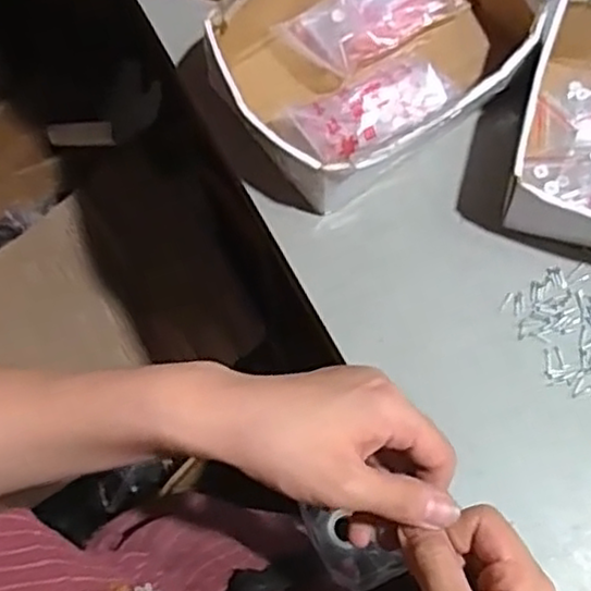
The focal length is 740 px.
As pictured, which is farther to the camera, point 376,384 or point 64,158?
point 64,158

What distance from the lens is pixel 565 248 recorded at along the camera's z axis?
0.549 metres

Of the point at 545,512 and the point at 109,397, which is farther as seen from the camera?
the point at 545,512

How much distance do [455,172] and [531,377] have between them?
6.73 inches

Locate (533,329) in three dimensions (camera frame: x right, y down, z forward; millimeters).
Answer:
(175, 25, 531)

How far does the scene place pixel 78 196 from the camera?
43.96 inches

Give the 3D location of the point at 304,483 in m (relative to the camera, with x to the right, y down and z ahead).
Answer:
(0.004, 0.087, 0.334)

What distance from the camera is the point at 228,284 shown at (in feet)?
3.565

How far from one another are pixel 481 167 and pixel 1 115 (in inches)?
27.68

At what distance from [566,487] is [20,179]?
88.6 centimetres

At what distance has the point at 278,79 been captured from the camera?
0.623 meters

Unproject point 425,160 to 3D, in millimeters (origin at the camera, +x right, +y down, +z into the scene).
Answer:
(101, -102, 584)

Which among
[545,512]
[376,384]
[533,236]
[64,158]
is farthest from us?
[64,158]

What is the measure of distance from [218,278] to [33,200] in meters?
0.293

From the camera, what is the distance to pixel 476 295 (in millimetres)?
543

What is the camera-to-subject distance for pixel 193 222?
108.6 centimetres

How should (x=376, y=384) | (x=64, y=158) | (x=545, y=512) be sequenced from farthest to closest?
1. (x=64, y=158)
2. (x=545, y=512)
3. (x=376, y=384)

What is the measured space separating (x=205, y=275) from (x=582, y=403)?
677mm

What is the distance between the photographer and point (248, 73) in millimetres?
631

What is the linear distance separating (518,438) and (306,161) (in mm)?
244

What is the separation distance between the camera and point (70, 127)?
3.491 feet

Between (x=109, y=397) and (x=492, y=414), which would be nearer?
(x=109, y=397)

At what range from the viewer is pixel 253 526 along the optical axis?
0.615 m
